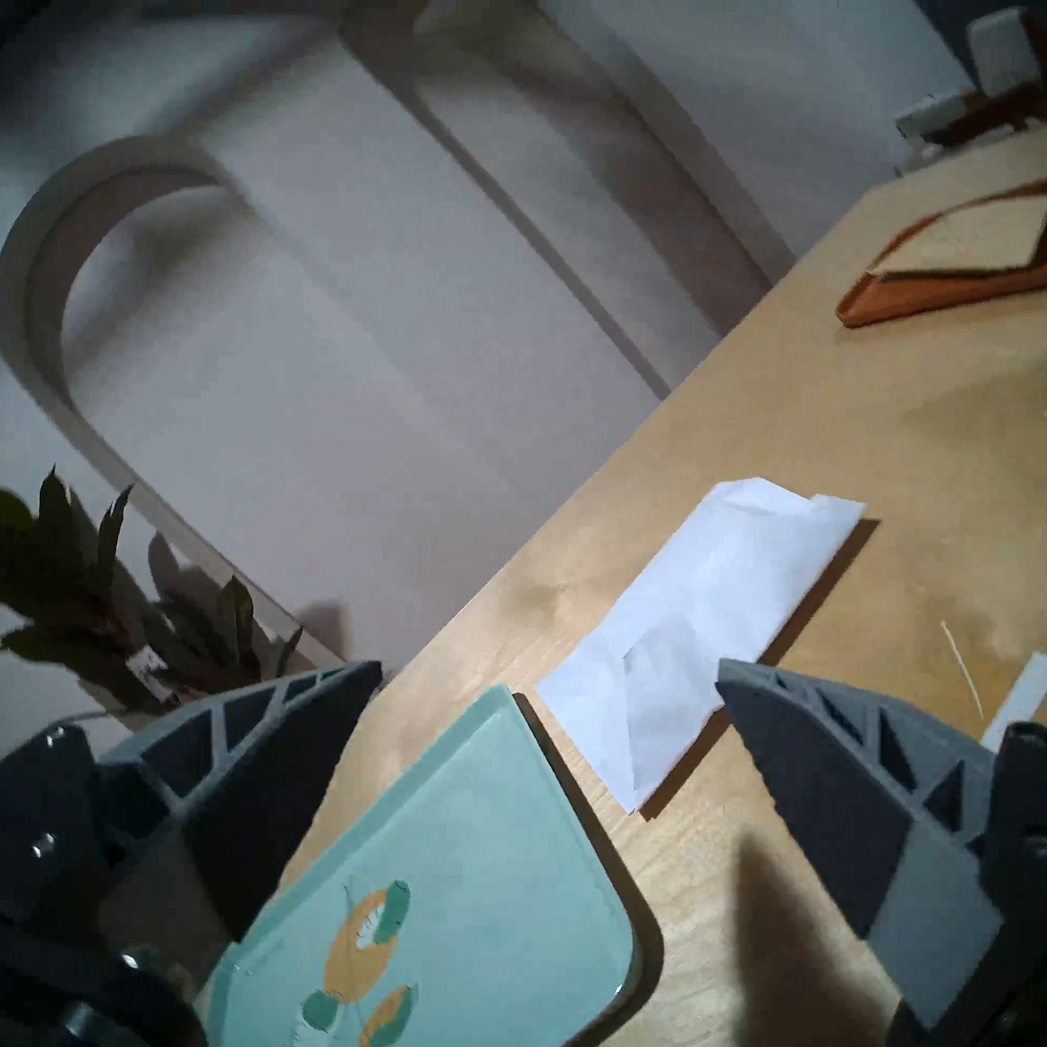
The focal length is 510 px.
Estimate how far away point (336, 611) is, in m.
1.585
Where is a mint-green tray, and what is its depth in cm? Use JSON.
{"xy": [497, 940], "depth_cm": 21.1}
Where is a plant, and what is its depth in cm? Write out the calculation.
Location: (205, 663)
Opposite edges: (152, 648), (253, 629)
Size in the image = √((253 − 152)² + (648 − 629)²) = 103 px
Real size ≈ 24.6 cm
Depth = focal length × real size ÷ size in the image = 510 × 24.6 ÷ 103 = 121.8 cm
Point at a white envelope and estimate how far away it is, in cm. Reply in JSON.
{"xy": [634, 696], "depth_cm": 22.3}
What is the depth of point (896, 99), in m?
1.975
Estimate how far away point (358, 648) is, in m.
1.622
